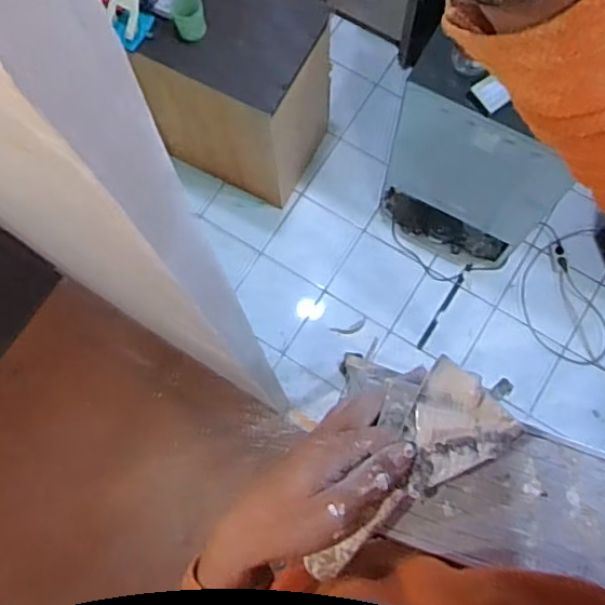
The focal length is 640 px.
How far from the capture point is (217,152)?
2.24 metres

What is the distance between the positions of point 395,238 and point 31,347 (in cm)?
147.2

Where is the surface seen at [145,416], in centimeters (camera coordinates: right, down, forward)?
(-61.3, 44.5, 250.3)

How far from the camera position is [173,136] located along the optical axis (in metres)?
2.18

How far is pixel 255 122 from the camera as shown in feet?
6.73

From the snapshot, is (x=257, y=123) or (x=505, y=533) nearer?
(x=505, y=533)

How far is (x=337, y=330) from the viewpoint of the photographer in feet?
8.13

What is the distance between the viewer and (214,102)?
6.664 feet

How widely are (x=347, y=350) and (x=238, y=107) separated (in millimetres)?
974

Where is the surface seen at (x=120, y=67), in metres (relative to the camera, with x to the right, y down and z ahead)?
(-0.102, -0.131, 0.359)

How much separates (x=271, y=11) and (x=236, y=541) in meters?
2.14

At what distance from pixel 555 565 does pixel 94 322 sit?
2285 mm

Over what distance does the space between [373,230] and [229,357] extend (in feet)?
2.48

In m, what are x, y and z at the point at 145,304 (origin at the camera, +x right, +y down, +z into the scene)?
(-0.623, 0.006, 2.543)

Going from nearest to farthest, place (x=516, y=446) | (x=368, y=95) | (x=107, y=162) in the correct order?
1. (x=107, y=162)
2. (x=516, y=446)
3. (x=368, y=95)

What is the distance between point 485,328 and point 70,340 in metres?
1.58

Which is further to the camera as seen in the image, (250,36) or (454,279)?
(454,279)

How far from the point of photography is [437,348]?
7.764 feet

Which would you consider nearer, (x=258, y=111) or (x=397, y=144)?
(x=258, y=111)

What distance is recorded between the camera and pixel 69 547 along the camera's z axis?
248.1cm

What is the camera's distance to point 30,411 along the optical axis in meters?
2.49

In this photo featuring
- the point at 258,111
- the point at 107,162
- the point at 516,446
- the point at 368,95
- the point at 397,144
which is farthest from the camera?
the point at 368,95

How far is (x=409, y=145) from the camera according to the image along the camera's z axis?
2.35 m
